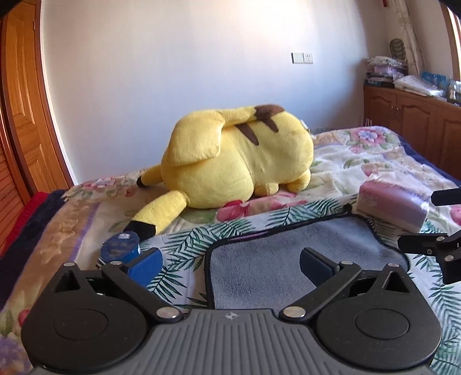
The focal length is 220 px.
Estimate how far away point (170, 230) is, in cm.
42.0
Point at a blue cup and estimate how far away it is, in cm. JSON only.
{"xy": [121, 248], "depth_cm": 28.2}
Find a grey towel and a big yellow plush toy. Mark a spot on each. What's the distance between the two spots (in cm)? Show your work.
Grey towel: pixel (277, 254), depth ≈ 31.7 cm
Big yellow plush toy: pixel (236, 161), depth ≈ 46.9 cm
Offset in the image plane ≈ 17.7 cm
Depth offset = 46.9 − 31.7 = 15.2 cm
Distance = √(offset in the image plane² + depth offset²) = √(17.7² + 15.2²) = 23.3 cm
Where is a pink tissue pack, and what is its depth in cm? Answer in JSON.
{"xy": [395, 202], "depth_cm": 31.3}
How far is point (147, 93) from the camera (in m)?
1.23
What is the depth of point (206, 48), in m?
1.14
